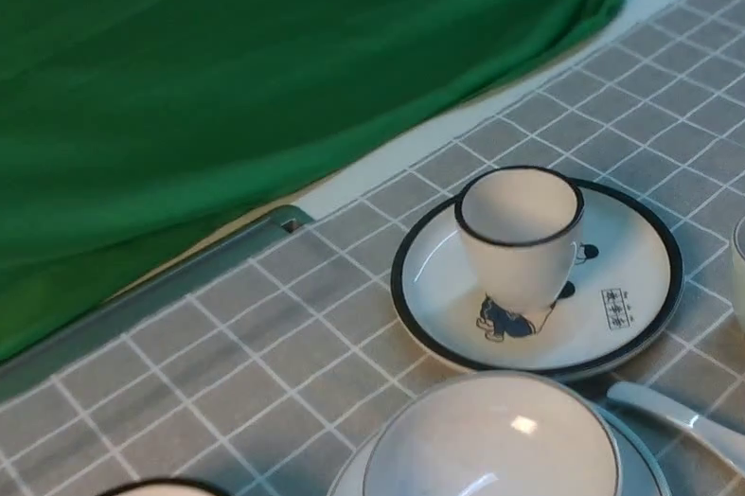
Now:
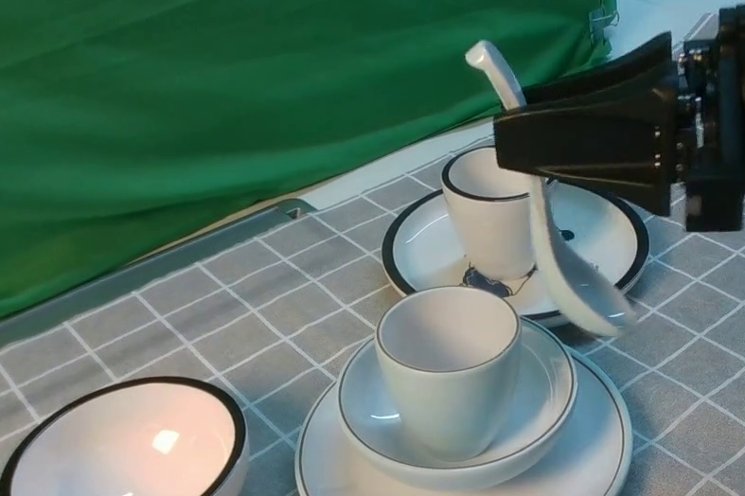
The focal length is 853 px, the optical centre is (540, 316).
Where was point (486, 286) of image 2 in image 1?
[507, 326]
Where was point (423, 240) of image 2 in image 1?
[432, 268]
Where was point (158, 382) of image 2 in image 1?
[162, 485]
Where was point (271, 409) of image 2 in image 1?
[283, 483]
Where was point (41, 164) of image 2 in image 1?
[6, 205]
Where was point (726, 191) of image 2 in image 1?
moved
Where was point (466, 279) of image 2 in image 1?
[483, 313]
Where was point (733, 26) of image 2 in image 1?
moved
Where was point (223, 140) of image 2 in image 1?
[207, 152]
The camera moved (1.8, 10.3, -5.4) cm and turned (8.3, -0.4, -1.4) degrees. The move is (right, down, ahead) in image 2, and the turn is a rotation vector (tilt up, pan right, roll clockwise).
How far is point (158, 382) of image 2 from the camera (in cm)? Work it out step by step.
In image 1: (162, 485)
Lens distortion: small
Corrected for the turn = (162, 485) rotated by (-8.3, 0.4, 1.4) degrees = (149, 608)
Disparity in y = 608 − 382 = 226 px
Pixels from centre = 608 − 316 = 292 px
Depth = (focal length × move down − pixels from centre × move ahead) / disparity = (853 × 10.3 − 292 × (-5.4)) / 226 = (8785.9 − (-1576.8)) / 226 = 10362.7 / 226 = 45.9 cm
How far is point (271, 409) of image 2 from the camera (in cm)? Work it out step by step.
In image 1: (283, 483)
Lens distortion: small
Corrected for the turn = (283, 483) rotated by (-8.3, 0.4, 1.4) degrees = (274, 609)
Disparity in y = 609 − 409 = 200 px
Pixels from centre = 609 − 316 = 293 px
Depth = (focal length × move down − pixels from centre × move ahead) / disparity = (853 × 10.3 − 293 × (-5.4)) / 200 = (8785.9 − (-1582.2)) / 200 = 10368.1 / 200 = 51.8 cm
